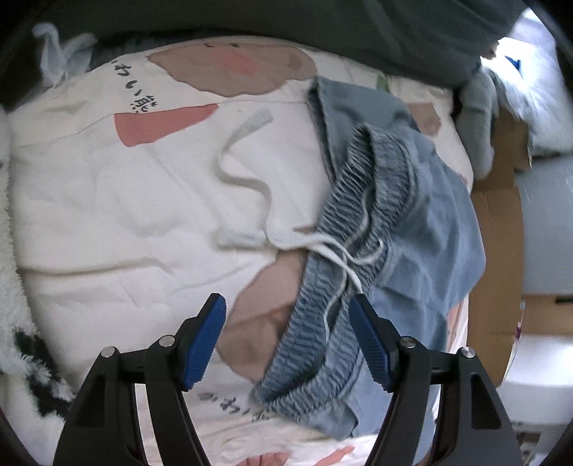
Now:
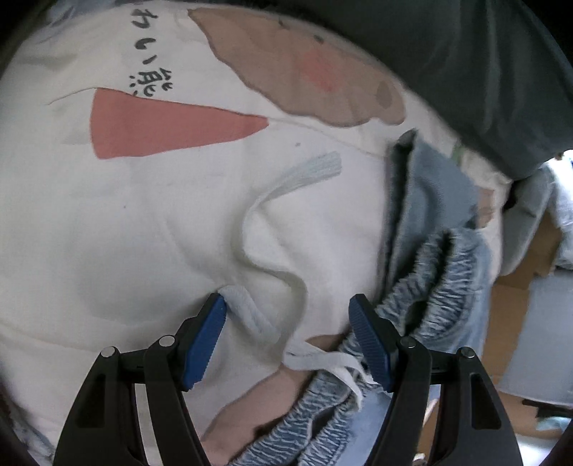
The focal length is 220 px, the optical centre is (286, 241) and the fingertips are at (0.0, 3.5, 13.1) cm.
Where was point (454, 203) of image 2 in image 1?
[375, 113]
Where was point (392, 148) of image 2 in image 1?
[308, 93]
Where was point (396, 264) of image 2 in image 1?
[336, 163]
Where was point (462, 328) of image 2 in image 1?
[420, 198]
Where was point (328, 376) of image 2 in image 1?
[318, 258]
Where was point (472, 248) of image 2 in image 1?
[399, 136]
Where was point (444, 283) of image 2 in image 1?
[378, 162]
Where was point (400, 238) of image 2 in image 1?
[332, 146]
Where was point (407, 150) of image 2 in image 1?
[316, 89]
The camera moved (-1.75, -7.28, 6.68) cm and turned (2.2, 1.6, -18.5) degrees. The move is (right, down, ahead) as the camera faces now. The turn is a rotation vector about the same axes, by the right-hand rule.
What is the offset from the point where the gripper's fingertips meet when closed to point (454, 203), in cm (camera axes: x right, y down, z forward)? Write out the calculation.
Match in image 1: (375, 113)
Lens distortion: too large to triangulate
Depth ≈ 17.0 cm
Right of the camera ≈ 16.8 cm
Down from the camera ≈ -3.8 cm
From the fingertips = (right, down, depth) − fingertips = (16.8, -3.8, 17.0) − (0.0, 3.5, 13.1) = (16.8, -7.3, 3.9) cm
Is that point where the fingertips would close? no
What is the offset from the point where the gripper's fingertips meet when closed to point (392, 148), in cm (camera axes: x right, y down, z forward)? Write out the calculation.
Match in image 1: (308, 93)
Lens distortion: large, but it mostly cancels out here
Without the rotation = (308, 93) rotated by (-2.2, -1.6, 18.5) degrees = (345, 119)
Shift in x = 345 − 392 = -47 px
Pixels from centre = 345 − 286 = 59 px
Depth = (focal length × move right − pixels from centre × move ahead) / shift = (220 × (-1.75) − 59 × 6.68) / (-47) = (-385 − 394.12) / (-47) = -779.12 / (-47) = 16.6 cm
Right of the camera ≈ 9.3 cm
Down from the camera ≈ -8.2 cm
From the fingertips = (right, down, depth) − fingertips = (9.3, -8.2, 16.6) − (0.0, 3.5, 13.1) = (9.3, -11.7, 3.5) cm
Is that point where the fingertips would close? no
